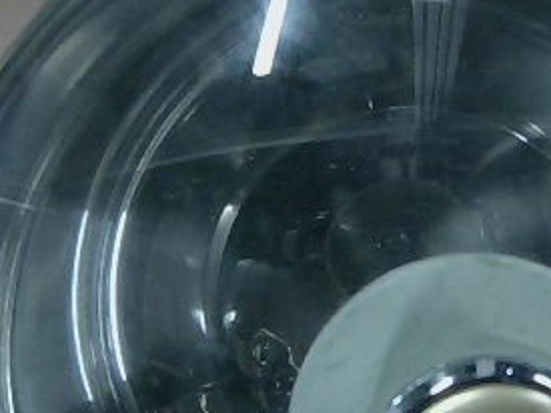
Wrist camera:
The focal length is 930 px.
**Question:** How much distance lies between point x=507, y=403 and point x=9, y=179, point to point?
1) 0.230 metres
2) 0.122 metres
**Answer:** 2

**Question:** Which is further into the scene, point x=507, y=403 or point x=411, y=285?
1) point x=507, y=403
2) point x=411, y=285
**Answer:** 2

**Question:** What's the camera's distance to point x=55, y=149?
1) 0.114 metres
2) 0.216 metres
**Answer:** 2

**Question:** What's the camera's distance to point x=367, y=365?
1) 0.242 metres
2) 0.169 metres
**Answer:** 2

